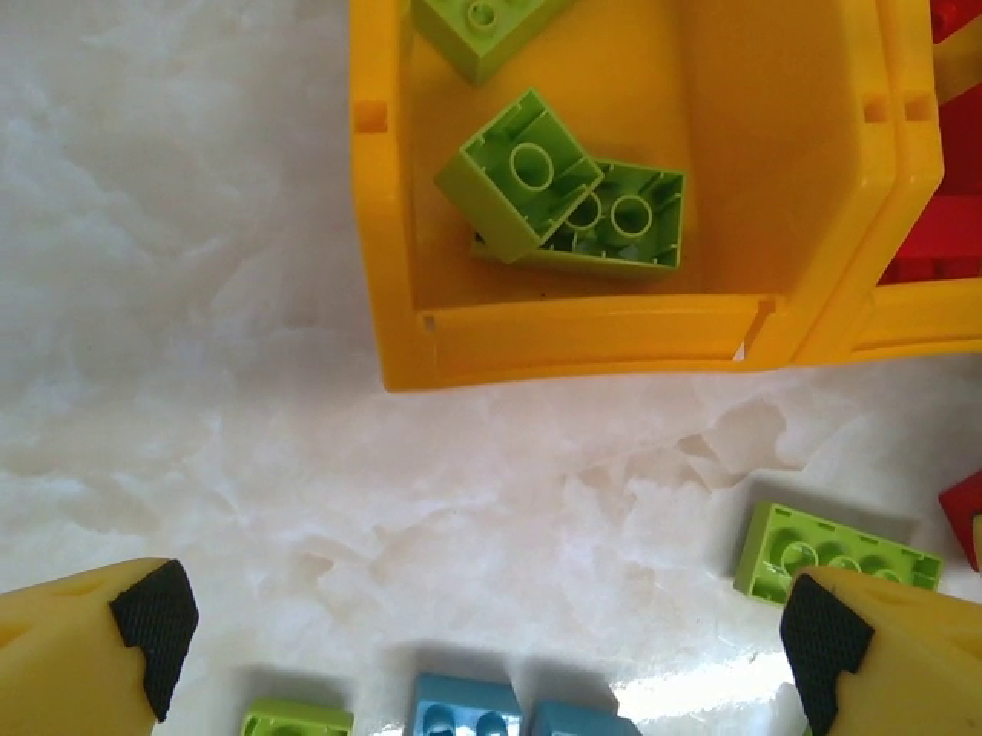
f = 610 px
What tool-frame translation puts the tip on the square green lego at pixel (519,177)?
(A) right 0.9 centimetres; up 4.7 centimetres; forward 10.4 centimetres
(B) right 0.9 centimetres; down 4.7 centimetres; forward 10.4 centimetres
A
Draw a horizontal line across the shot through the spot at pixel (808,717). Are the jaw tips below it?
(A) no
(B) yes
A
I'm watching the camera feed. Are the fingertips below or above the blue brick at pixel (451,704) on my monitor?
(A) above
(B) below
A
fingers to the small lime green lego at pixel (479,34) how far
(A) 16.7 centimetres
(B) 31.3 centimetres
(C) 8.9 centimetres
A
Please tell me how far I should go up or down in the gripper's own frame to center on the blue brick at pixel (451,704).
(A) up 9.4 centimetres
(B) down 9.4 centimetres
B
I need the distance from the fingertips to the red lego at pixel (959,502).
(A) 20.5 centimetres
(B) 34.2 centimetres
A
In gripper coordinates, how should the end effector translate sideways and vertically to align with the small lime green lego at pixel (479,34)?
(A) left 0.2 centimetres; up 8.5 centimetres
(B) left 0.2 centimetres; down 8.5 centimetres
A
